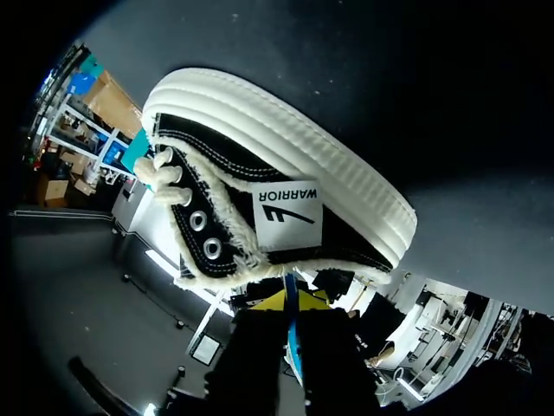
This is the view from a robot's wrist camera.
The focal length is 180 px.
[request] Is pixel (188, 107) nearer than 60 millimetres to the camera or not? Return a boolean.
[reply] false
[request] Give the range difference of pixel (350, 300) relative to pixel (209, 119). Tell me briefly.
[reply] Behind pixel (209, 119), at a greater camera distance, sits pixel (350, 300), by 2895 millimetres.
[request] depth of pixel (392, 290)
Tell me briefly.
[reply] The distance between the lens and pixel (392, 290) is 1279 millimetres.
[request] How far off is pixel (207, 338) from whoever took this picture? Tell me briefly.
[reply] Relative to the camera, pixel (207, 338) sits at a depth of 1320 millimetres.
[request] Estimate the camera's range to pixel (386, 255). Tell me briefly.
[reply] Pixel (386, 255) appears at a camera distance of 101 millimetres.
[request] Pixel (153, 119): more than 190 millimetres from the lens or not? Return a boolean.
[reply] false
[request] Pixel (153, 119) is how far from pixel (392, 290)? Tell me briefly.
[reply] The distance separating pixel (392, 290) and pixel (153, 119) is roughly 1677 millimetres.
